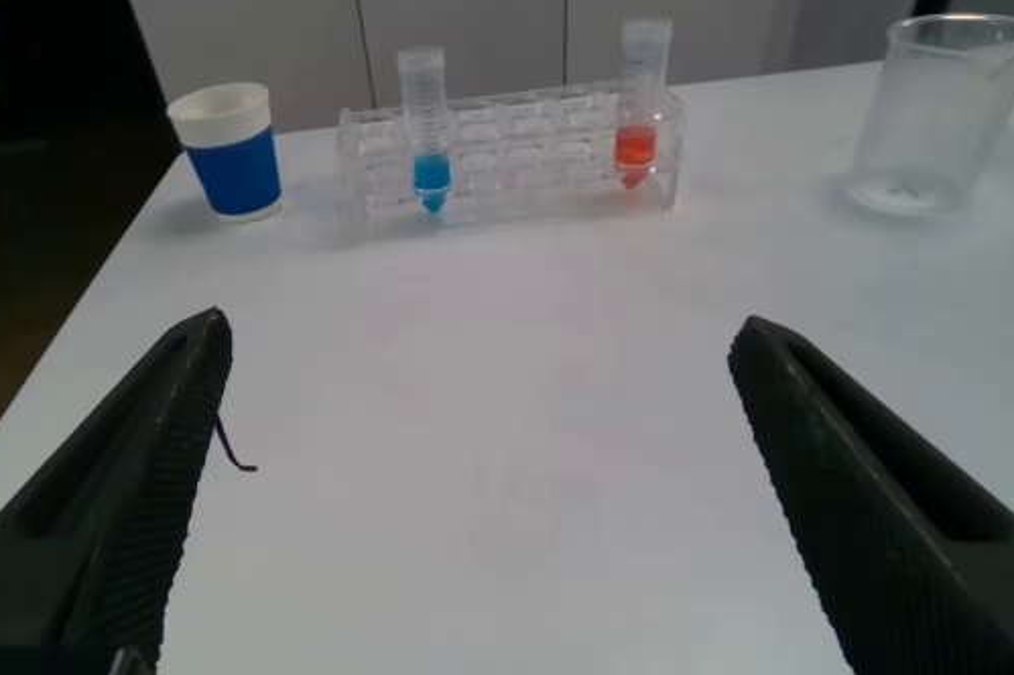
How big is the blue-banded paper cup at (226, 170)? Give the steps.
Physical size ≈ 10.8 cm
Edge pixels: (215, 85), (233, 220)
Apparent size = √((233 - 215)² + (220 - 85)²) = 136 px
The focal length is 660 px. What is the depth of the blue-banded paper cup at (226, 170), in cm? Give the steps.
Distance = focal length · physical size / apparent size = 660 · 10.8 / 136 = 52.4 cm
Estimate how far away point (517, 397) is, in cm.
34.9
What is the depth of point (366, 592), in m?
0.274
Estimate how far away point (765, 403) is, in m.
0.105
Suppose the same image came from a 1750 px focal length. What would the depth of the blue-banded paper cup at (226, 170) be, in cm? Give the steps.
Distance = focal length · physical size / apparent size = 1750 · 10.8 / 136 = 139.0 cm
